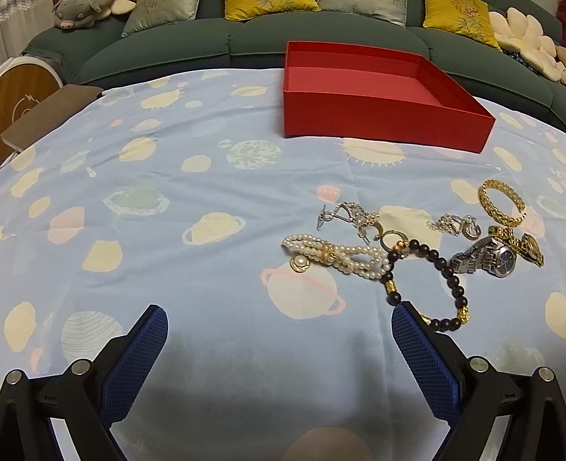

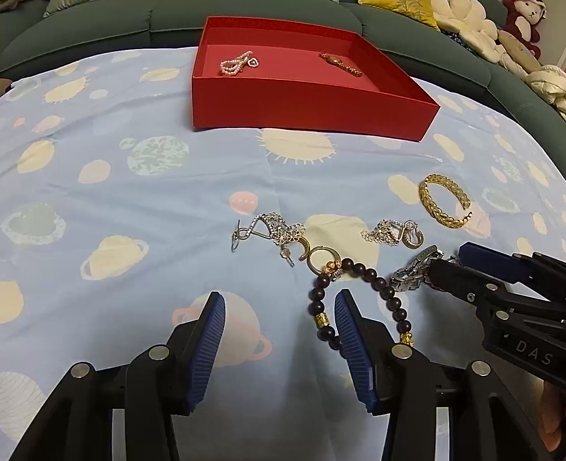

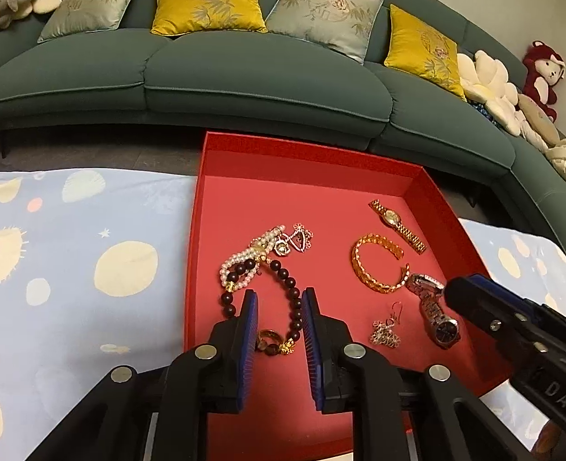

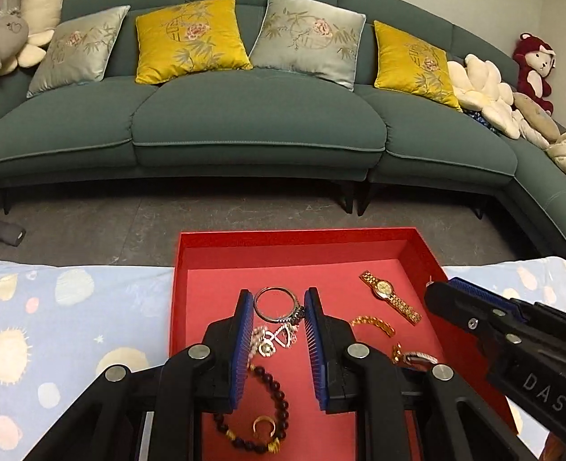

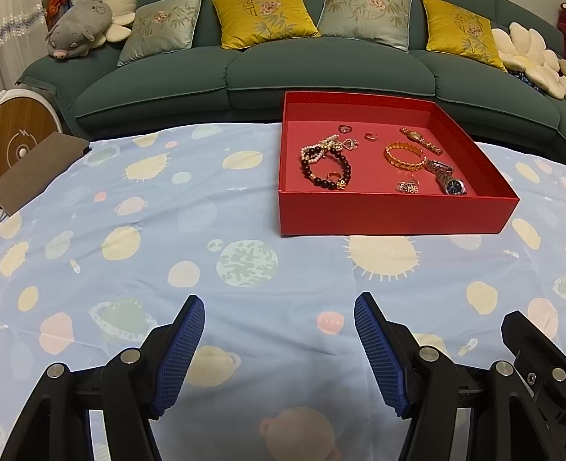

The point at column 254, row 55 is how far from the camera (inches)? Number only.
32.9
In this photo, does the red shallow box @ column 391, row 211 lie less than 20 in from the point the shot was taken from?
yes
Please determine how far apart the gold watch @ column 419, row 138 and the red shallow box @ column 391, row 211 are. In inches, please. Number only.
8.4
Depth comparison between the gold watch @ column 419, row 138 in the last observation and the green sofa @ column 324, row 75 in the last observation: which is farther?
green sofa
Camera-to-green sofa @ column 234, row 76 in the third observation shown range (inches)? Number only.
24.4
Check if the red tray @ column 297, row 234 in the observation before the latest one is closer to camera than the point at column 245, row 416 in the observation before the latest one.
no
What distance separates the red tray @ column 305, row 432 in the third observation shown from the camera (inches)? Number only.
5.3
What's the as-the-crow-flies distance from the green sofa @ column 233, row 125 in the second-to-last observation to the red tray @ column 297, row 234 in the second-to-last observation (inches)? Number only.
19.5
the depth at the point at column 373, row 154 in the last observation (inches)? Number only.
13.3
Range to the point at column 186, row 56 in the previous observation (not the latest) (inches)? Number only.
31.1
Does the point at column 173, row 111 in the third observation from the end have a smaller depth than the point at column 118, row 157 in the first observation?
no
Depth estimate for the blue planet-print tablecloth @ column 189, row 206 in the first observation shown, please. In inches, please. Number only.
8.4
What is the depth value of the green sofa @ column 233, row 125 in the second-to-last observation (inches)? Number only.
25.6
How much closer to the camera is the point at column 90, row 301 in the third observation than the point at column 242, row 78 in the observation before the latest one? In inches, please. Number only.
25.0
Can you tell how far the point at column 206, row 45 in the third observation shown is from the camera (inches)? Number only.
25.8
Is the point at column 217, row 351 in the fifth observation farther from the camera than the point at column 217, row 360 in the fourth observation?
yes
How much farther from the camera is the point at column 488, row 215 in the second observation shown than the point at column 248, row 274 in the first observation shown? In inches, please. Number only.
2.1
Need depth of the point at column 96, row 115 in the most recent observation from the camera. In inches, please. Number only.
34.3
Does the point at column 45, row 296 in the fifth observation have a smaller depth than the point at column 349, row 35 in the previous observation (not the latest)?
yes
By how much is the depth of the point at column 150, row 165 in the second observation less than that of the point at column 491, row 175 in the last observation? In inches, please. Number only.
2.1
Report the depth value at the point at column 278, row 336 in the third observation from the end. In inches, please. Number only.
6.8
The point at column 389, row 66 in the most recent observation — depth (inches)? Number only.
30.0
